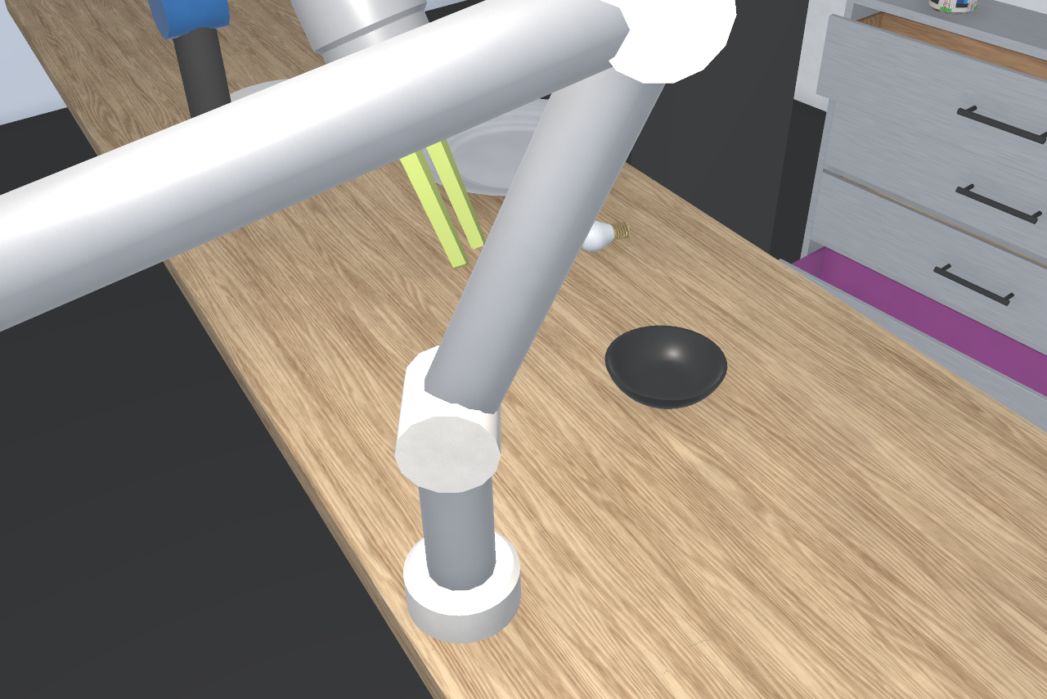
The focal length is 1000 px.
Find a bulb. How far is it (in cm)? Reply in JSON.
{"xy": [604, 235], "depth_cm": 97.0}
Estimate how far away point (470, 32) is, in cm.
37.5
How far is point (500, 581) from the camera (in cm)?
61.6
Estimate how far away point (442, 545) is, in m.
0.589
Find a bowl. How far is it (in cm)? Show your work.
Pixel: (665, 366)
Opposite edges: (606, 367), (726, 367)
Apparent size = 726 − 606 = 120 px
Physical size ≈ 9.6 cm
Distance = focal length × physical size / apparent size = 1000 × 9.6 / 120 = 80.0 cm
